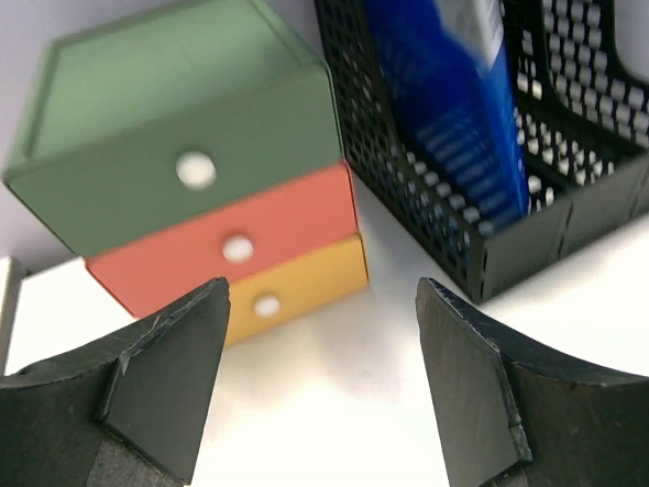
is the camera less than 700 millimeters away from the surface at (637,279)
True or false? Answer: True.
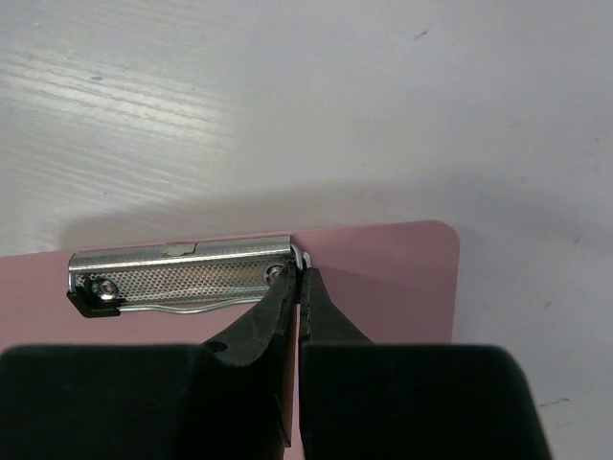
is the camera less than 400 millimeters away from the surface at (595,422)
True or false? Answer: True.
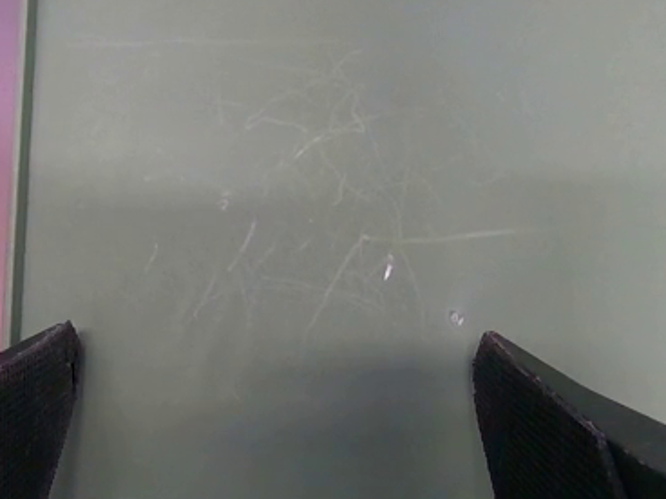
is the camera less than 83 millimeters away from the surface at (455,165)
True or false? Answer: False.
